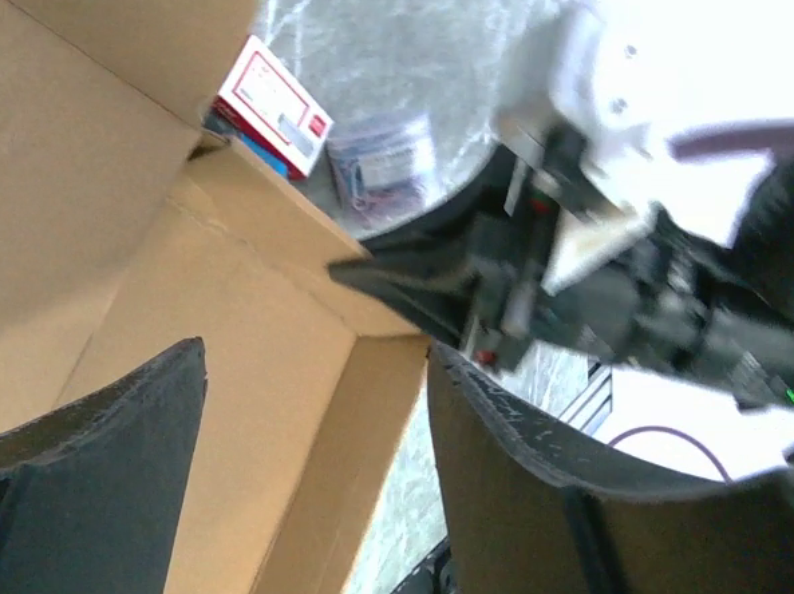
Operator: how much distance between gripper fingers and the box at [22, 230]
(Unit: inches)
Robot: 4.0 in
